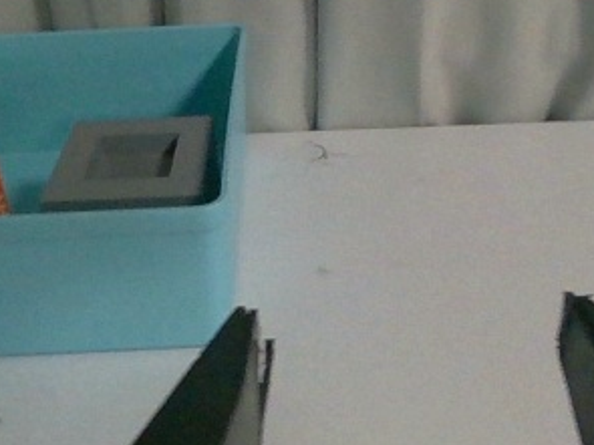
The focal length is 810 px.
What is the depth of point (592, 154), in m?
0.619
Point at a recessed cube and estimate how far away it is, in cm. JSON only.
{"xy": [115, 162], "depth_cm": 49.0}
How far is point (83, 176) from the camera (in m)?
0.462
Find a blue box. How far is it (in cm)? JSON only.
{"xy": [21, 282], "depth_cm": 41.8}
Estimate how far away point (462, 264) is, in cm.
51.3
